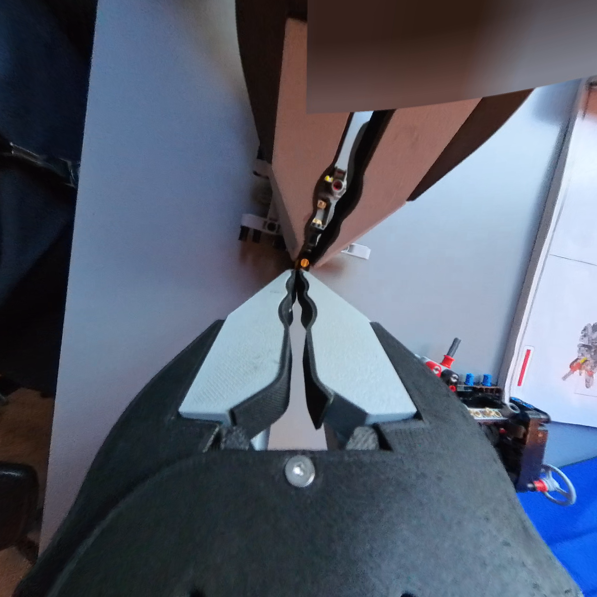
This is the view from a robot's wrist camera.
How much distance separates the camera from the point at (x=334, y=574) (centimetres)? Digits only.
3.8

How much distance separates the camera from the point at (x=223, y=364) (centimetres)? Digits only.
7.8

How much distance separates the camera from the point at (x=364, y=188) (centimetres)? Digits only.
10.5

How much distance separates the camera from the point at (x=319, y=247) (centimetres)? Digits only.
14.2

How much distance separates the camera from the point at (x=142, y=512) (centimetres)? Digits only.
4.4

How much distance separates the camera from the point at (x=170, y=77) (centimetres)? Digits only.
15.8

